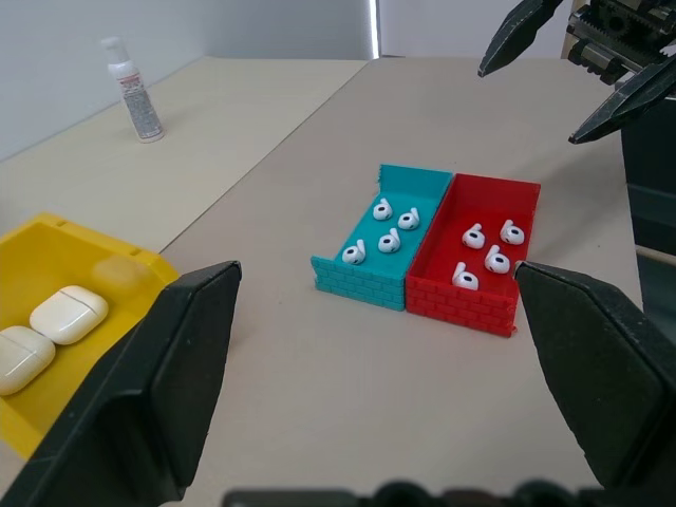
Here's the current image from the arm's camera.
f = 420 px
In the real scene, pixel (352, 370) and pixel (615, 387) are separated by 212 millimetres, point to point.
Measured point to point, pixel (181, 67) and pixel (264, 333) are 775 millimetres apart.
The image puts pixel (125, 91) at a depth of 550 millimetres.
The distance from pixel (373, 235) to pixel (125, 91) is 416 millimetres.
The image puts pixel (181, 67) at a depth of 866 millimetres.
